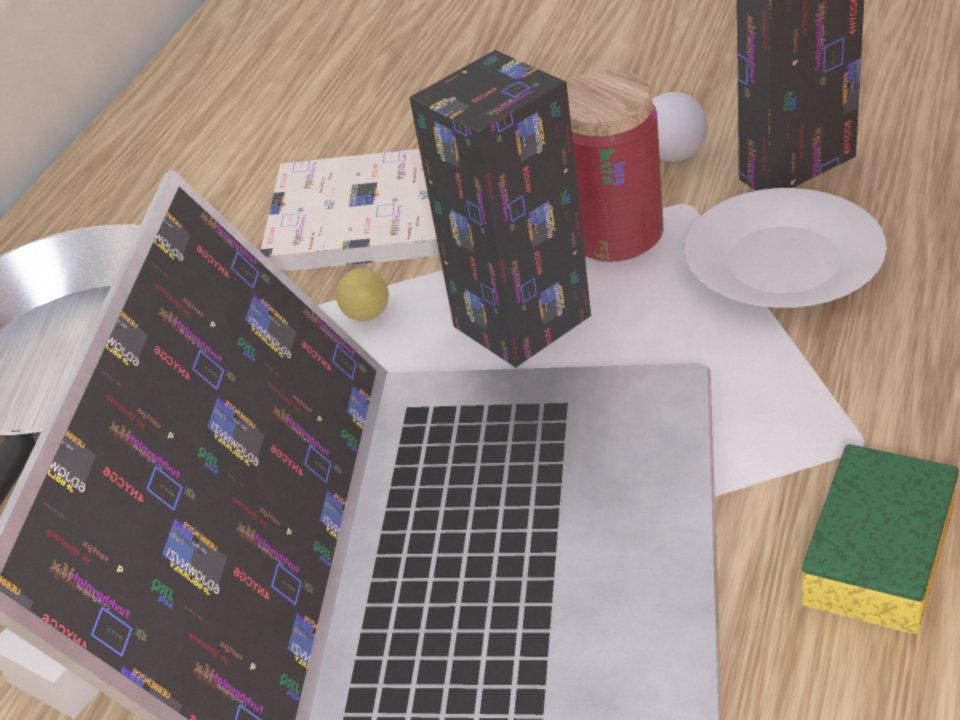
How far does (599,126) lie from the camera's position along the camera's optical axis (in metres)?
0.969

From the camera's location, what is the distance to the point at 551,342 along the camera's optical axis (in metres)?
0.988

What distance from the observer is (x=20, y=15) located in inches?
48.92

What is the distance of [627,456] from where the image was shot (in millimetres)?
879

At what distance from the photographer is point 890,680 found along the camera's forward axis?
744mm

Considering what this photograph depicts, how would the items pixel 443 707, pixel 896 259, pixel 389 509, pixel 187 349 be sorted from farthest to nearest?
1. pixel 896 259
2. pixel 389 509
3. pixel 187 349
4. pixel 443 707

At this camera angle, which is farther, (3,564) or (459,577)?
(459,577)

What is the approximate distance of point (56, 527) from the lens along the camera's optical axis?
2.218ft

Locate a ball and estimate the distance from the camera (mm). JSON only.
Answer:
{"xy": [362, 294], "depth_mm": 1010}

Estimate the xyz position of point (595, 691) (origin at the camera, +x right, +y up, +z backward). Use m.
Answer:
(0.063, -0.181, -0.749)

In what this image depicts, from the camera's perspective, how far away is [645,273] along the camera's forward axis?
3.397ft

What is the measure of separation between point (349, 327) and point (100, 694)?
0.340 metres

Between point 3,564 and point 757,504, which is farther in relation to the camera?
point 757,504

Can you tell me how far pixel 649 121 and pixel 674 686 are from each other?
0.425 metres

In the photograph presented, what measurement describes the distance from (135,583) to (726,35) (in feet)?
2.716

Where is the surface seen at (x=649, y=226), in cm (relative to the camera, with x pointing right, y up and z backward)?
(12.8, 10.1, -103.4)

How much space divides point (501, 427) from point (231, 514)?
0.685ft

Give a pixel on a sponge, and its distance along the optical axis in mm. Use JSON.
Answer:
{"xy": [880, 538], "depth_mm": 772}

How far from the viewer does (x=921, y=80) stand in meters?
1.185
